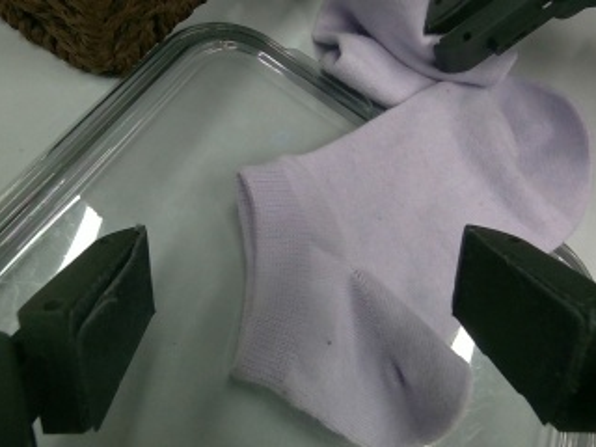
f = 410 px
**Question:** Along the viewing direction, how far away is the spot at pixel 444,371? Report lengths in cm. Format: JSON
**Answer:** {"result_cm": 11.5}

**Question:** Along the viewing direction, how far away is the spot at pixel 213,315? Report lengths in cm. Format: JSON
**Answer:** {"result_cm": 12.1}

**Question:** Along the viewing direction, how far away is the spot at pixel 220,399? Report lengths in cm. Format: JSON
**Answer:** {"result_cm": 11.4}

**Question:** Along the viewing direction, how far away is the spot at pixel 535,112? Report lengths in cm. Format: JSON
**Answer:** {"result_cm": 18.7}

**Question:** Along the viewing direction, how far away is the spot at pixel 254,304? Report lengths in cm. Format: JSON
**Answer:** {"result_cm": 12.2}

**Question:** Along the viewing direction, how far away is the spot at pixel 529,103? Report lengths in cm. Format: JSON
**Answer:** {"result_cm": 18.8}

